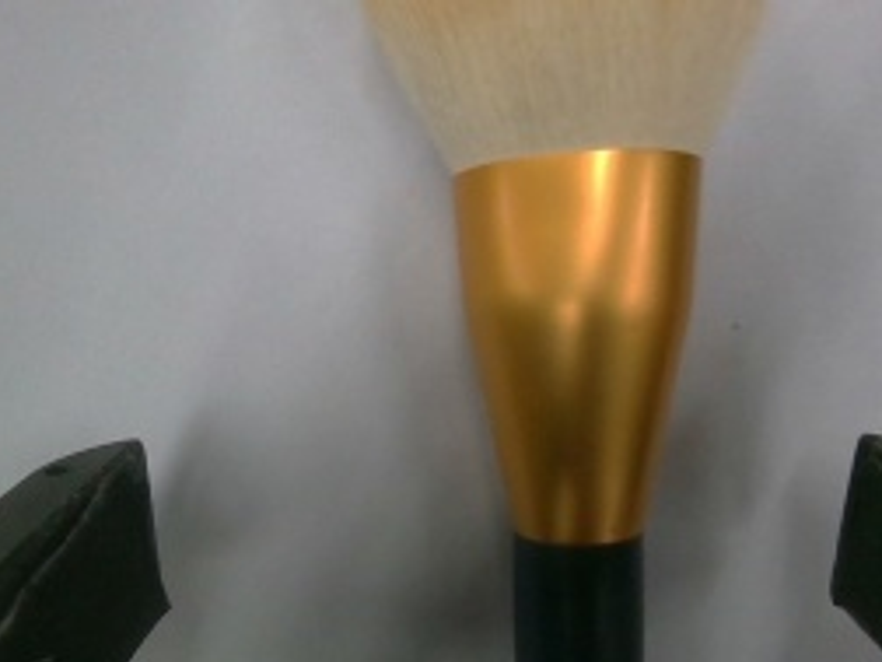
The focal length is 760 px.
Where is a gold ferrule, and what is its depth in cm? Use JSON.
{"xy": [575, 218], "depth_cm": 8.3}
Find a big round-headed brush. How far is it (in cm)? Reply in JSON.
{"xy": [565, 89], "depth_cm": 7.9}
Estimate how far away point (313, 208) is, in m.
0.105
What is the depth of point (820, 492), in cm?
11.1
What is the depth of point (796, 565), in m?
0.112
